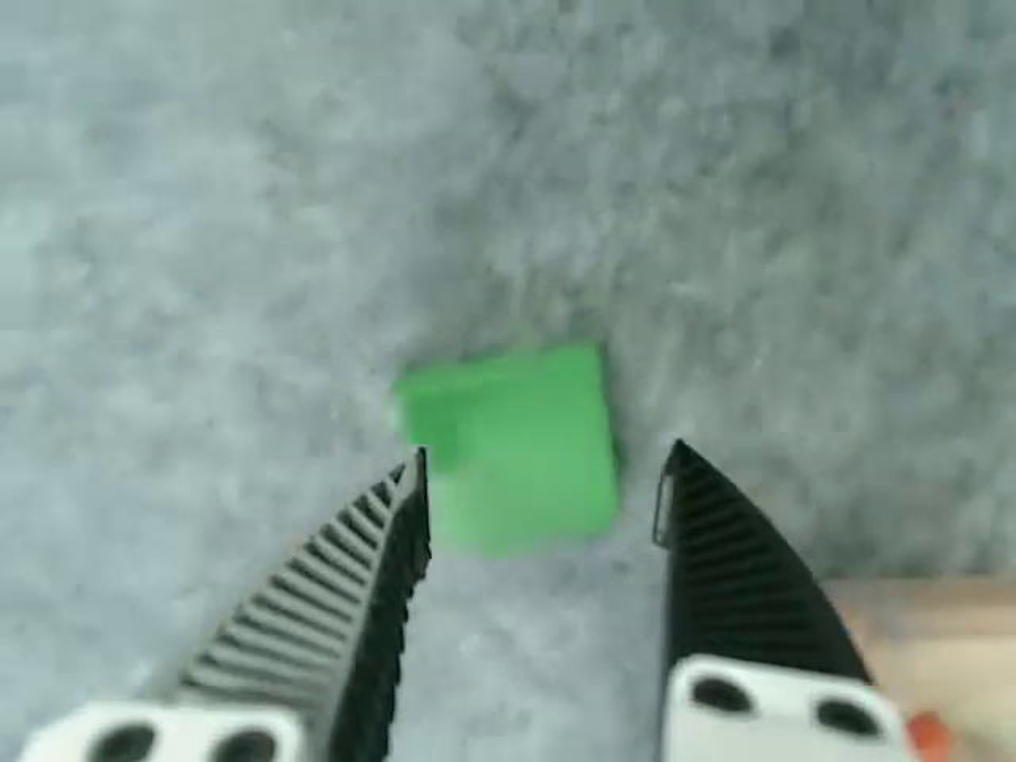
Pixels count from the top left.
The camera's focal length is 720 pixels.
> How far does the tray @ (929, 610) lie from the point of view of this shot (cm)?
14.6 centimetres from the camera.
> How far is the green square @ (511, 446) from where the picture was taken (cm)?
About 12.7 centimetres from the camera.
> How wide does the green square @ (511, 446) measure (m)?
The green square @ (511, 446): about 0.033 metres.
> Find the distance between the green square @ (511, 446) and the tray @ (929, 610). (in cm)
Close to 9.3 centimetres.
